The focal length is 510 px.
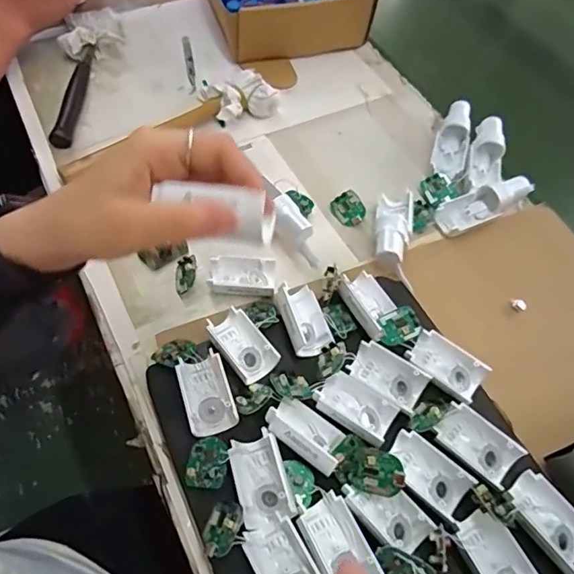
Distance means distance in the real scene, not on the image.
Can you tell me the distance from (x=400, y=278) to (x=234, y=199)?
0.263 meters

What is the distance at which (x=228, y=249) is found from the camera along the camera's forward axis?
0.471 meters

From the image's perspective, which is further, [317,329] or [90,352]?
[90,352]

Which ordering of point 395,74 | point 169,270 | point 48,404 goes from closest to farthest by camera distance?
point 169,270, point 395,74, point 48,404

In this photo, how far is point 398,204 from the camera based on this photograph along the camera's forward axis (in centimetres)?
51.9

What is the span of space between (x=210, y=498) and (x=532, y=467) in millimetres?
225

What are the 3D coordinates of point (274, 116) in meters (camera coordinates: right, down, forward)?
(-0.016, -0.197, 0.585)

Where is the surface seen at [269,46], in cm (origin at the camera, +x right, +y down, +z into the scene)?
(-2.3, -29.4, 61.9)

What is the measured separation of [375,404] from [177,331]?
0.561 ft

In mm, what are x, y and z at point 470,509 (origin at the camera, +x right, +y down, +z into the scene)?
(124, 152, 358)

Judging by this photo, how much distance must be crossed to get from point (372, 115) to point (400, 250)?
0.746ft

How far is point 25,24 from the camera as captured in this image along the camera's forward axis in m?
0.558

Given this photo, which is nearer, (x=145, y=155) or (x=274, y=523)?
(x=145, y=155)

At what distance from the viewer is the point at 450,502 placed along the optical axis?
0.361 metres

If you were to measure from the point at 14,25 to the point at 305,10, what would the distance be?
331 millimetres

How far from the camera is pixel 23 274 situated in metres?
0.279

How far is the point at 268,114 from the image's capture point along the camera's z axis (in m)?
0.578

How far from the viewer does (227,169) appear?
0.256 meters

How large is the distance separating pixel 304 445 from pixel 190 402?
3.41 inches

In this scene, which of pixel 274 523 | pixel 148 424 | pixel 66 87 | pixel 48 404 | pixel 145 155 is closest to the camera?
pixel 145 155

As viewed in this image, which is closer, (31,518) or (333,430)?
(333,430)

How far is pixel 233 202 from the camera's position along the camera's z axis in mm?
240

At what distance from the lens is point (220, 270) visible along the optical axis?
455 mm
